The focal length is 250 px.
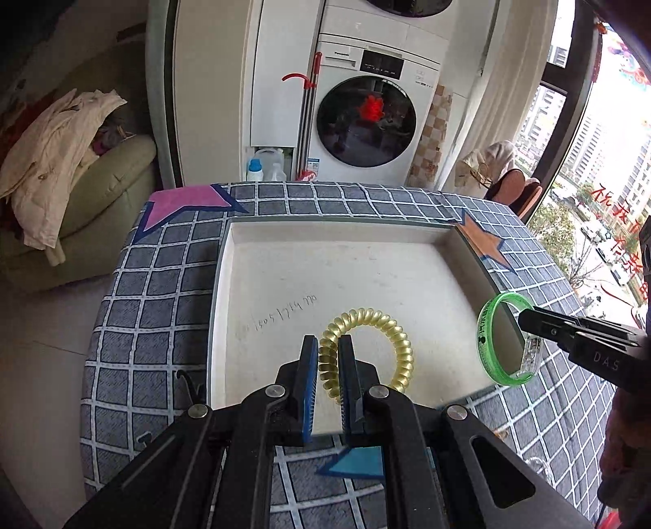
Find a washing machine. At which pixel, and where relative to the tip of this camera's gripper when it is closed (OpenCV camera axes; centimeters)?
(366, 109), offset (17.6, -81.6, 83.5)

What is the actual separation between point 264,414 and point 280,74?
4.000ft

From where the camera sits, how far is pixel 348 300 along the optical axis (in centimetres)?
24.1

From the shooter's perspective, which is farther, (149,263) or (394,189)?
(394,189)

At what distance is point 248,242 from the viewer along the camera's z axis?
270 mm

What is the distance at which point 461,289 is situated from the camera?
277 millimetres

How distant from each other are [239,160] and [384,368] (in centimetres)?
92.0

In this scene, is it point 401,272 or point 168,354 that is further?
point 401,272

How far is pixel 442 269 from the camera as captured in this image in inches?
11.58

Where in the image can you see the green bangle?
(488, 337)

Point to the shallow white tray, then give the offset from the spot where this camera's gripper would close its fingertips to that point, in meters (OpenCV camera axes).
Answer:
(346, 227), offset (0.021, -0.093, 0.152)

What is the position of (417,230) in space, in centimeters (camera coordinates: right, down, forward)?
(11.4, -6.2, 30.5)

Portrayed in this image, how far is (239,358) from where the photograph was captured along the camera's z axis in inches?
7.41

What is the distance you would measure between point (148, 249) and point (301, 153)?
929 mm

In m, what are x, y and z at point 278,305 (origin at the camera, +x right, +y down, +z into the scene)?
(-0.045, 0.025, 0.226)

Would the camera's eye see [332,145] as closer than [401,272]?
No

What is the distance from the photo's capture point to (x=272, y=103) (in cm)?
93.0

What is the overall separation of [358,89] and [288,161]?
0.508 meters

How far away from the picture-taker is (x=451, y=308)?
254mm

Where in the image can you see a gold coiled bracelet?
[378, 321]

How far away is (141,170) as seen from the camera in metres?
0.633
